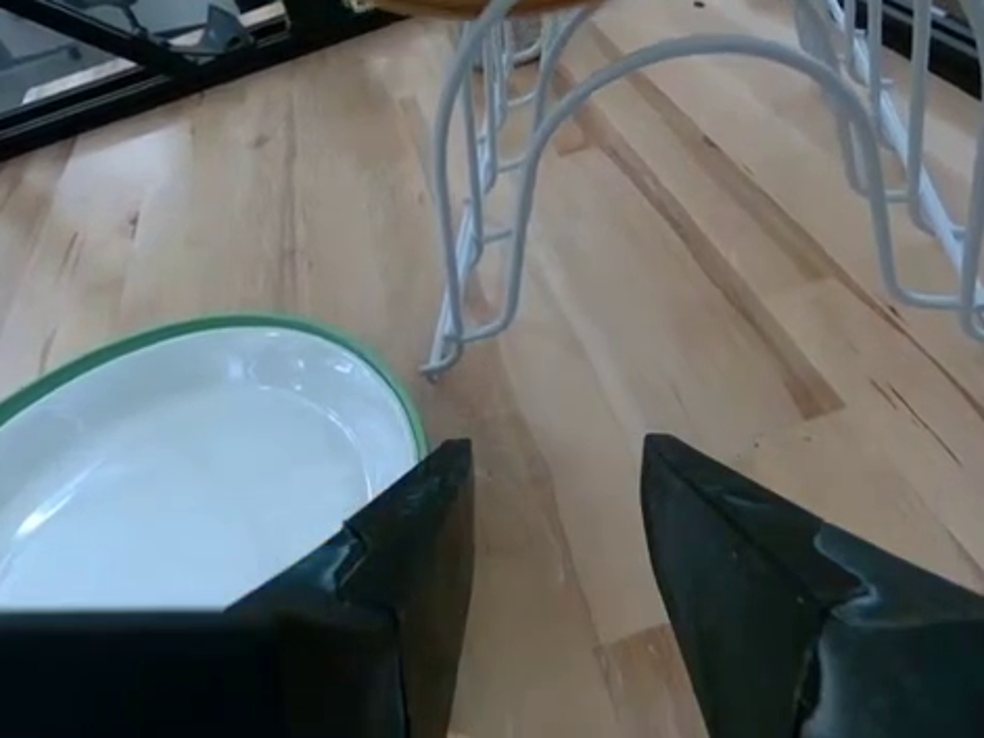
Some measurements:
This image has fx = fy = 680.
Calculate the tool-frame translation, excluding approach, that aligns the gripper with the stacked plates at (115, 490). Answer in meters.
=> Left: 0.178 m, down: 0.100 m
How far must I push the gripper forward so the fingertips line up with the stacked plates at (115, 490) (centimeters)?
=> 16.2 cm
